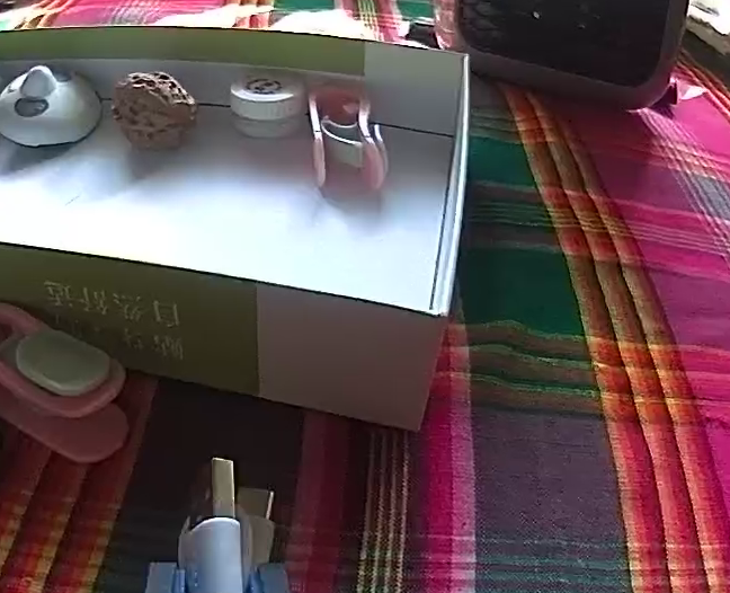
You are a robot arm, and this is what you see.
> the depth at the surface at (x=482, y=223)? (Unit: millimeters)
Approximately 223mm.
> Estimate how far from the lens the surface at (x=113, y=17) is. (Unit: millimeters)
Approximately 358mm.
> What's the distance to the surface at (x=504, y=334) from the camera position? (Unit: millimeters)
Approximately 184mm.
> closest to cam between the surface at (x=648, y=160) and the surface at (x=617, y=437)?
The surface at (x=617, y=437).
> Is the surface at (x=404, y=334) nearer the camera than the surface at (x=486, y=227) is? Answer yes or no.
Yes.
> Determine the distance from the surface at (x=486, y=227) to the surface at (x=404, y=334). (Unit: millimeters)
Approximately 95mm.
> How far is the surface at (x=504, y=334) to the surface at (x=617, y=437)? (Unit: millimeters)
Approximately 41mm.
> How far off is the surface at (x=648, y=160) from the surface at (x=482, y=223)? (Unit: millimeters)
Approximately 108mm.
